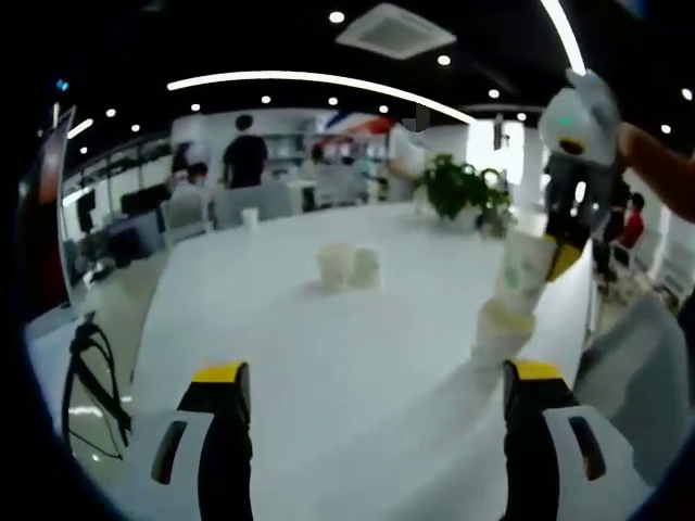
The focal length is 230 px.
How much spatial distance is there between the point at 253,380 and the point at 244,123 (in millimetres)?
2553

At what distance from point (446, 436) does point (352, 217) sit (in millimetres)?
966

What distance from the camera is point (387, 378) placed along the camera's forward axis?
0.270m

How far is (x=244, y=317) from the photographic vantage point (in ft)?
1.205

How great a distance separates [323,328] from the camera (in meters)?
0.358

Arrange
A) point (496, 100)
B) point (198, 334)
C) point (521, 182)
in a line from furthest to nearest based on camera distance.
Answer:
1. point (521, 182)
2. point (496, 100)
3. point (198, 334)

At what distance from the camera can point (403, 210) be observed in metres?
1.254

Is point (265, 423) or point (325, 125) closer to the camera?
point (265, 423)

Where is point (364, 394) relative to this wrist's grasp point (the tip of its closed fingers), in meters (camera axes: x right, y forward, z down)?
(-0.006, 0.122, 0.103)

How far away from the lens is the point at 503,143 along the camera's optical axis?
5.449 ft

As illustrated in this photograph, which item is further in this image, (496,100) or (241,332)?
(496,100)

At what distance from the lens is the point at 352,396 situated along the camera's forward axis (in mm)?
243

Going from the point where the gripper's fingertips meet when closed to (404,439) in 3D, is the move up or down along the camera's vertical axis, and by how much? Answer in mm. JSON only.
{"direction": "down", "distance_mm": 130}

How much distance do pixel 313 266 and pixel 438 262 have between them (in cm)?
32.7

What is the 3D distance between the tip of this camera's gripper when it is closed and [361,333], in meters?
0.232

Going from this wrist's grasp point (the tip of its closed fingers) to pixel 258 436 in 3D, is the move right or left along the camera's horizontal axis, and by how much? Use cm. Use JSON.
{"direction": "left", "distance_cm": 11.9}

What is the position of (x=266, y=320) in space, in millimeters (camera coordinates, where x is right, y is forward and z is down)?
(-181, 364, 95)

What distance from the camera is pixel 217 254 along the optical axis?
0.635 meters

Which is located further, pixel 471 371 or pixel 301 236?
pixel 301 236

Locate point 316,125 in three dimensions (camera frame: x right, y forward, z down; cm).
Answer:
(-129.6, 464.0, -332.3)

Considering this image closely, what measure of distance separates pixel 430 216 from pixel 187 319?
108.9cm

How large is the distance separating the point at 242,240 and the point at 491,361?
2.770 ft

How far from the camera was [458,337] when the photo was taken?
338mm

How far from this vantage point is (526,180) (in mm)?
4301

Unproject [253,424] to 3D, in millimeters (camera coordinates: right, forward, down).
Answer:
(-132, 189, 178)

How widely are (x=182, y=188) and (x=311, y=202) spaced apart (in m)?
1.647

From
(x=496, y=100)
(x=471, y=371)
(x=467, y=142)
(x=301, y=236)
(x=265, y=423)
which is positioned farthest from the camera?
(x=467, y=142)
